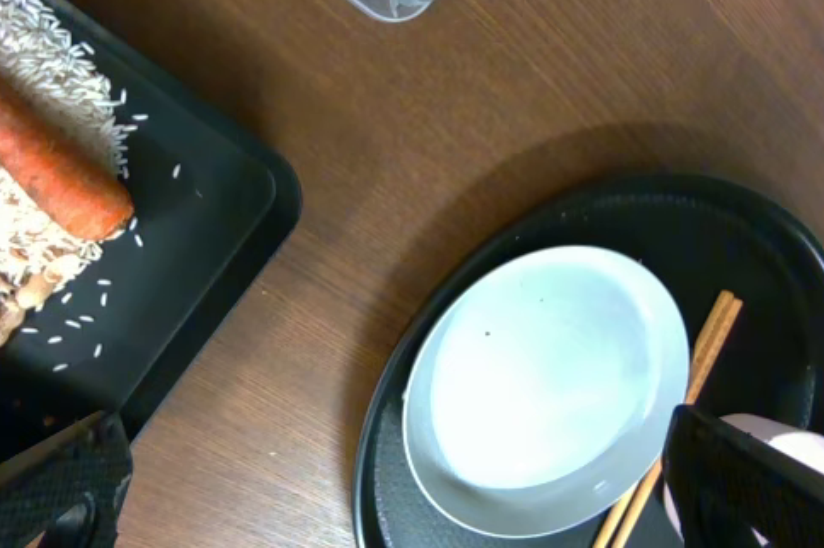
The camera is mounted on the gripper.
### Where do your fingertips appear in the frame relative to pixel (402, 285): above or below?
Below.

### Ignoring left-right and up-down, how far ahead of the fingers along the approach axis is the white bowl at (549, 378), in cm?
20.1

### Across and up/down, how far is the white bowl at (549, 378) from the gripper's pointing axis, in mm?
92 right, then 154 down

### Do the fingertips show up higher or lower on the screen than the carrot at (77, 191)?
Lower.

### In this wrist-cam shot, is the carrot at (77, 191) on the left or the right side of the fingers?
left

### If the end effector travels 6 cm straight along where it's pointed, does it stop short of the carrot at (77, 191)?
Yes.

